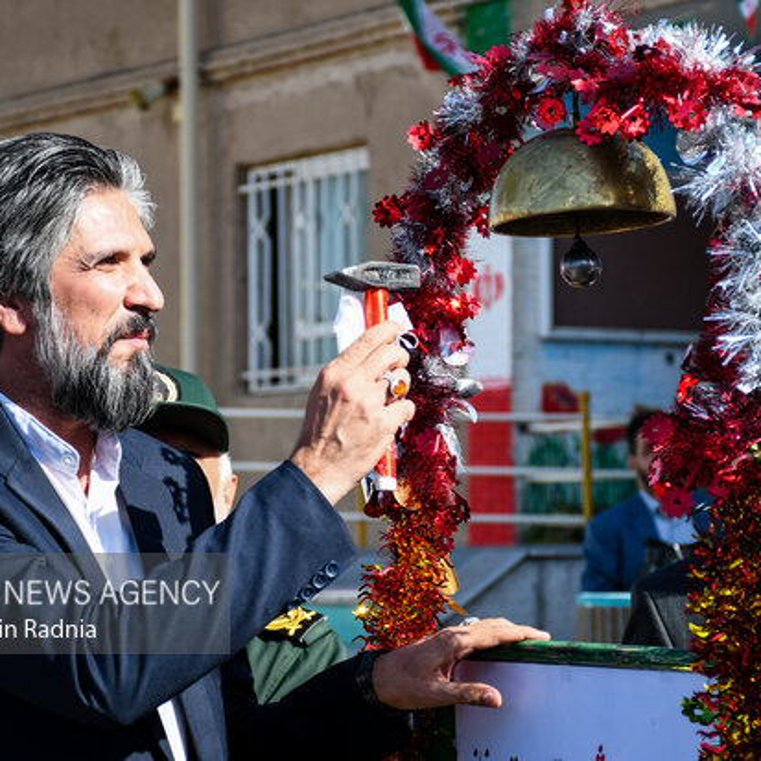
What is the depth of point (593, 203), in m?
2.709
